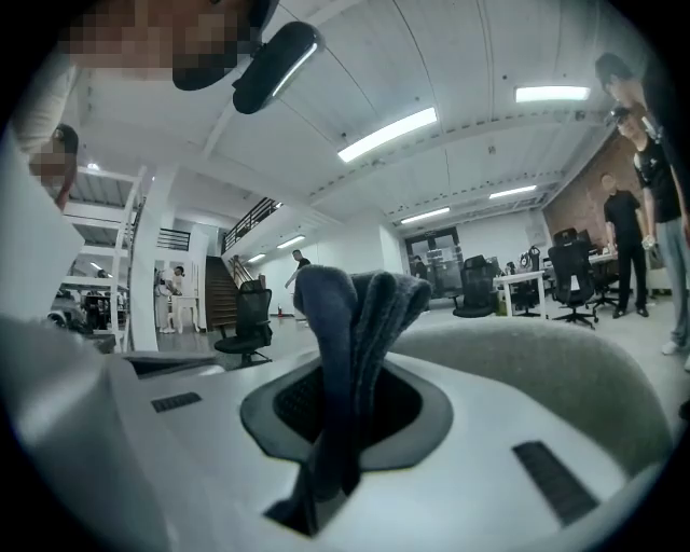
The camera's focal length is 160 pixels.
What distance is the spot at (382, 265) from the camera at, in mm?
Approximately 3704 mm.

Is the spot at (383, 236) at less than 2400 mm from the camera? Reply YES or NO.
NO

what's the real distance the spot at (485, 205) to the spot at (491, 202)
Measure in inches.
Straight line: 8.2 in.

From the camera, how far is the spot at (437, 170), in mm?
It's 2716 mm away.

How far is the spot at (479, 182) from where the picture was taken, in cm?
Roughly 299.2 cm.

